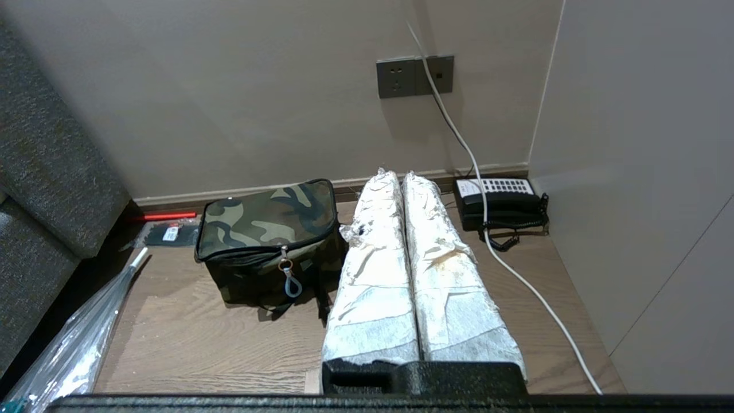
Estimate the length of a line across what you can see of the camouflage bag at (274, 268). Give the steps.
True size ≈ 28.3 cm
Edge pixels: (258, 193), (283, 311)
Size in the image = √((283 - 258)² + (311 - 193)²) = 121 px
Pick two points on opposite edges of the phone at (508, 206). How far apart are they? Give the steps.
True size ≈ 22.0 cm
Edge pixels: (458, 209), (546, 205)
Size in the image = √((546 - 458)² + (209 - 205)²) = 88 px
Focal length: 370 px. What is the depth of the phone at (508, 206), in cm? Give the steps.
Distance = focal length · true size / size in the image = 370 · 22.0 / 88 = 92.5 cm
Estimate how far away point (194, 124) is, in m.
0.931
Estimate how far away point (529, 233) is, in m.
0.935
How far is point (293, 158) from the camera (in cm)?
100.9
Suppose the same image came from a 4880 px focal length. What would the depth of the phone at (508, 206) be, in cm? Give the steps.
Distance = focal length · true size / size in the image = 4880 · 22.0 / 88 = 1220.0 cm
